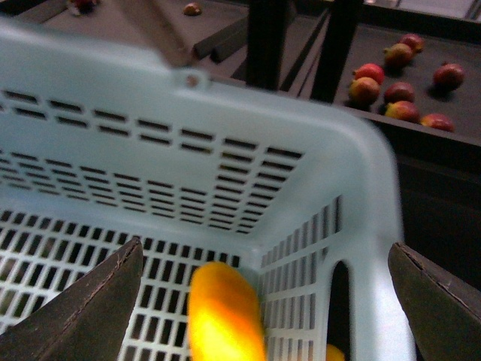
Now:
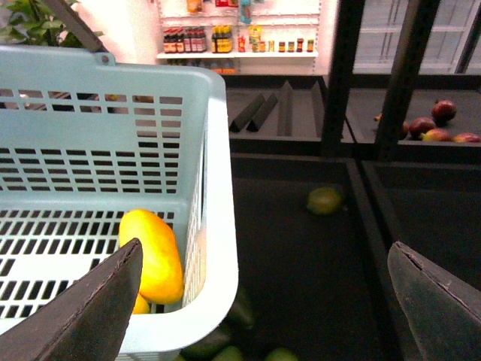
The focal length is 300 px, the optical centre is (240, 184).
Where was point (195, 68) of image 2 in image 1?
[341, 117]
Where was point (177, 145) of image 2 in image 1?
[270, 198]
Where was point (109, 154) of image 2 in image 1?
[171, 187]
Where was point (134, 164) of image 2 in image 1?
[203, 202]
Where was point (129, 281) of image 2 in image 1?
on the gripper
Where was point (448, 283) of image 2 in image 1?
on the gripper
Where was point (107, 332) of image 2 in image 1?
on the gripper
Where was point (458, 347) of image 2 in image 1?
on the gripper
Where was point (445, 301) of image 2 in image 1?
on the gripper
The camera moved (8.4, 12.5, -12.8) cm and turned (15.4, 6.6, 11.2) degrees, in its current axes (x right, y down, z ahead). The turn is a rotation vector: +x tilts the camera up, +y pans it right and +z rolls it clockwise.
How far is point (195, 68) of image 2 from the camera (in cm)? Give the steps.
Match in image 1: (341, 117)
Lens distortion: small
Without the rotation = (341, 117) rotated by (-15.4, -6.6, -11.2) degrees = (295, 185)
Parallax in y = 185 - 68 = 117 px
Pixels from centre = 185 - 184 = 1 px
Depth = (focal length · move down - pixels from centre · move ahead) / parallax = (300 · 12.5 - 1 · (-12.8)) / 117 = (3750 - (-12.8)) / 117 = 3762.8 / 117 = 32.2 cm
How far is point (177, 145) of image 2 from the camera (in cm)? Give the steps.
Match in image 1: (270, 198)
Lens distortion: small
Without the rotation = (270, 198) rotated by (-15.4, -6.6, -11.2) degrees = (246, 278)
Parallax in y = 278 - 145 = 133 px
Pixels from centre = 278 - 184 = 94 px
Depth = (focal length · move down - pixels from centre · move ahead) / parallax = (300 · 12.5 - 94 · (-12.8)) / 133 = (3750 - (-1203.2)) / 133 = 4953.2 / 133 = 37.2 cm
